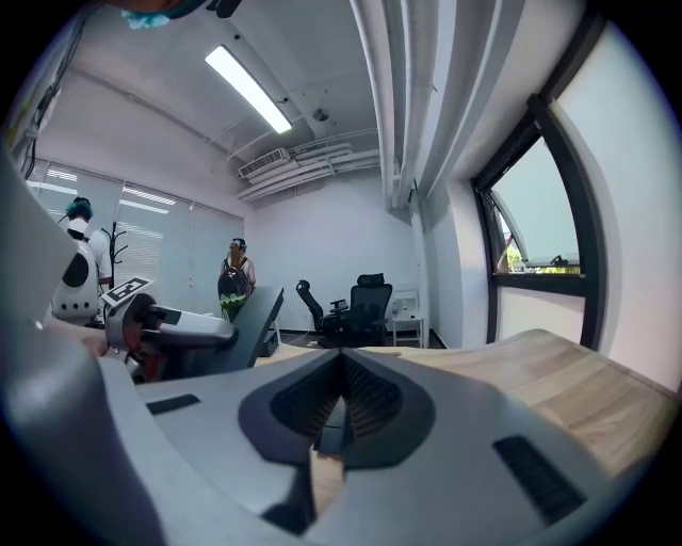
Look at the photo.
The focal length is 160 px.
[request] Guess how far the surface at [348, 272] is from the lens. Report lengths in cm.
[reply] The surface at [348, 272] sits about 244.8 cm away.
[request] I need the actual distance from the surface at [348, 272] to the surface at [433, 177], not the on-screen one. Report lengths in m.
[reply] Around 1.672 m.
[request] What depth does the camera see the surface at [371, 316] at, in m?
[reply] Close to 1.625 m.
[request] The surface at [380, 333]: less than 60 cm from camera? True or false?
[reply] False.
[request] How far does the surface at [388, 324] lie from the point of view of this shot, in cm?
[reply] 217.7 cm from the camera.
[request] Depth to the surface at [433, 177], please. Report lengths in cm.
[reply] 141.8 cm, roughly.
